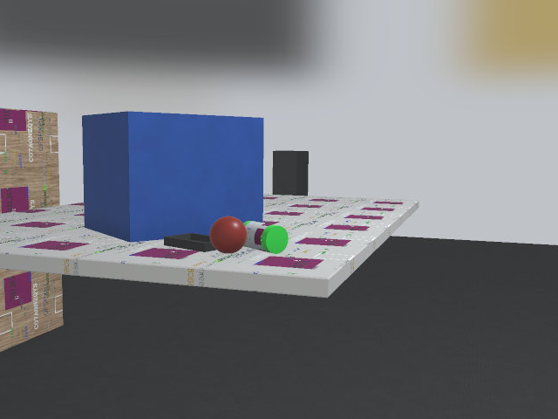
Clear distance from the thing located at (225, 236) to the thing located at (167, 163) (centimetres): 17.9 cm
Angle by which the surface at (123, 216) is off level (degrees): 90 deg
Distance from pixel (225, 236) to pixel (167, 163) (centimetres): 26.4 cm
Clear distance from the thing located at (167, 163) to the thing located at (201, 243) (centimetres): 5.2 cm
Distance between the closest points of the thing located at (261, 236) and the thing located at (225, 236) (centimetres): 1.1 cm
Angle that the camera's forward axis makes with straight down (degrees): 84 deg
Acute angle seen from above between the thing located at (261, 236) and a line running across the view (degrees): 52 deg
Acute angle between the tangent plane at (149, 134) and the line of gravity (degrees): 0 deg
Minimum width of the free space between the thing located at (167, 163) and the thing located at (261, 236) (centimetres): 13.7 cm
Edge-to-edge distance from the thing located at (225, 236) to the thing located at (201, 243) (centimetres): 1.1 cm
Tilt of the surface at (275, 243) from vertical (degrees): 0 deg
